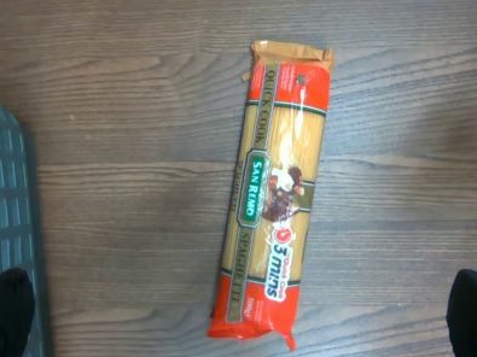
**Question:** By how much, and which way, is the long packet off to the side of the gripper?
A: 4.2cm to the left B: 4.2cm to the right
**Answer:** B: 4.2cm to the right

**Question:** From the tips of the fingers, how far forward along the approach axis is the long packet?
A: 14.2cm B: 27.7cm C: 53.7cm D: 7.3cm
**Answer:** B: 27.7cm

